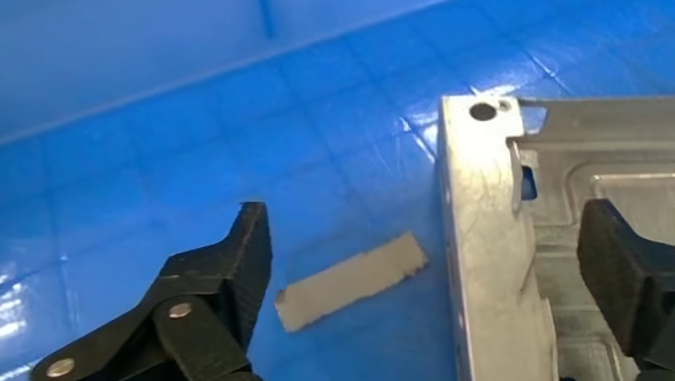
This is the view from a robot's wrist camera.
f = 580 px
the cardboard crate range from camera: Not in frame
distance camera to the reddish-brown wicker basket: Not in frame
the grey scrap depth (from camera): 26.6 cm
